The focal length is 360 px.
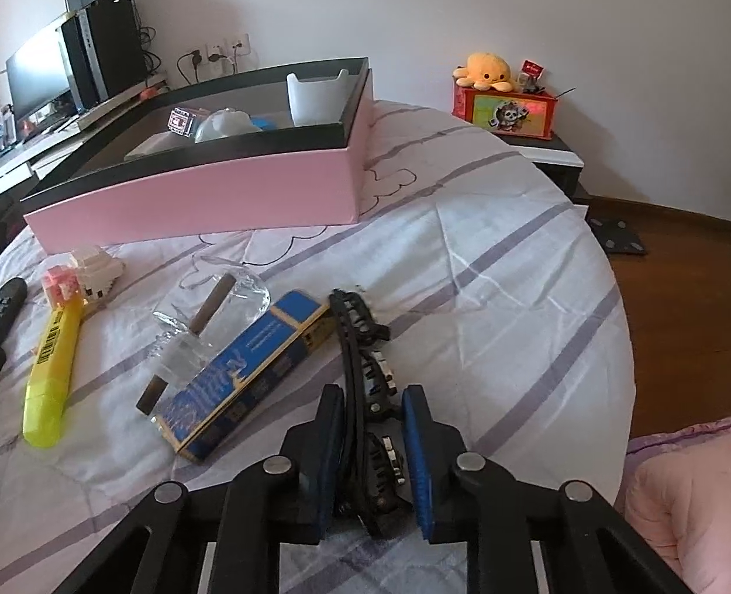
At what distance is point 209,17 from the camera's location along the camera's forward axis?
91.3cm

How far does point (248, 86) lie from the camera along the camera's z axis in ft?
1.11

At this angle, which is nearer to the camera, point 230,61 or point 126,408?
point 126,408

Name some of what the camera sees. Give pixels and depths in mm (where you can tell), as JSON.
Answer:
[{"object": "blue carton", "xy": [249, 374], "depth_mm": 118}, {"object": "black curved toy track", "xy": [354, 339], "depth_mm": 124}, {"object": "brown stick", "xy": [202, 316], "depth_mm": 141}, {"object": "pink pillow", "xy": [728, 491]}]

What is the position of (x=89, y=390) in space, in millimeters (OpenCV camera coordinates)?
(-130, 43, 129)

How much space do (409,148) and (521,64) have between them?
1185 millimetres

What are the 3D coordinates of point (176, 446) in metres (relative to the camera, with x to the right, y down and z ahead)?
(-0.063, 0.049, 0.101)

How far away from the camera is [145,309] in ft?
0.54

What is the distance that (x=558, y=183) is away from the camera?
99.8 centimetres

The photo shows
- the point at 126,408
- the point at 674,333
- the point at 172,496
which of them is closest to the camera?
the point at 172,496

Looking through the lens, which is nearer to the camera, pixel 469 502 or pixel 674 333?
pixel 469 502

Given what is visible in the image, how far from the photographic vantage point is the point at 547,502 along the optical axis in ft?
0.21

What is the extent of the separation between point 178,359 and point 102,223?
0.15m

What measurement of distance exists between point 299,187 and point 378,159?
0.09 m

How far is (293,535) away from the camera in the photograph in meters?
0.06

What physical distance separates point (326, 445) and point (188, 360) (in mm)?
73

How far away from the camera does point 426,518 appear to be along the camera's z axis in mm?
67

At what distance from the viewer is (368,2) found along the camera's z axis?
90.9 cm
